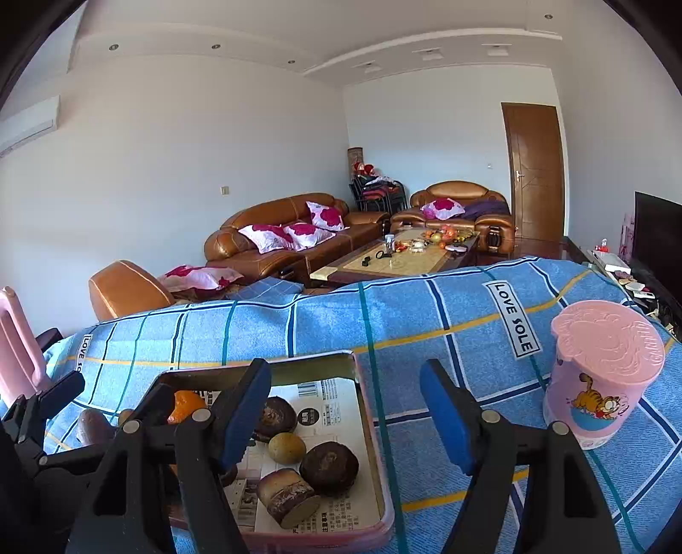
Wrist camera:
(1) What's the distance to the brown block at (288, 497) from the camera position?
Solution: 11.0 cm
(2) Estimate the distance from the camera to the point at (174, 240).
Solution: 200.5 cm
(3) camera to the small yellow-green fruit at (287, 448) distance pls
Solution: 15.7 cm
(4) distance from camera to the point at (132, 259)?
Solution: 168.0 cm
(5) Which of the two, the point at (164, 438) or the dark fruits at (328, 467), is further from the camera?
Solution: The dark fruits at (328, 467)
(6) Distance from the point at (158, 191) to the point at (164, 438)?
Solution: 253.1 cm
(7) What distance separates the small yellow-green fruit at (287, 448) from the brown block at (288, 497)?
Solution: 4.8 cm
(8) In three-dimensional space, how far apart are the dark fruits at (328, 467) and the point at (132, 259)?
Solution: 239.5 cm
